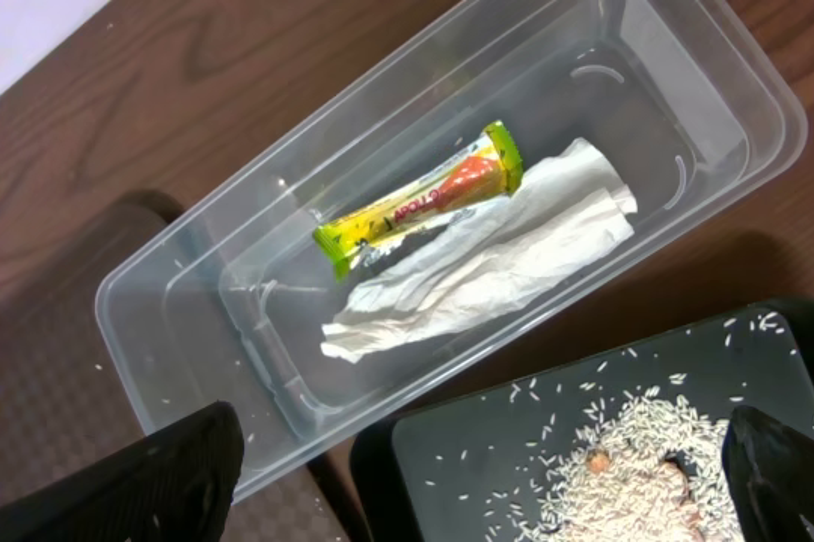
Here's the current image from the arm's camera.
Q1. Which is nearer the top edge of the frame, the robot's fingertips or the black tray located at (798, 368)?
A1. The black tray located at (798, 368) is closer to the top edge than the robot's fingertips.

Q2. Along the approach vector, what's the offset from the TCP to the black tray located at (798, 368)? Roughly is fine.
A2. Something like 15 cm.

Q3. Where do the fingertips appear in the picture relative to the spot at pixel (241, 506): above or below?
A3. The fingertips appear above the spot at pixel (241, 506) in the picture.

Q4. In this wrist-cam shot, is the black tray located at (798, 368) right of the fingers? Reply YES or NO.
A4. YES.

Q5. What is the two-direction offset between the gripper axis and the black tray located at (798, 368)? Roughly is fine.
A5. Go 18 cm right and 9 cm down.

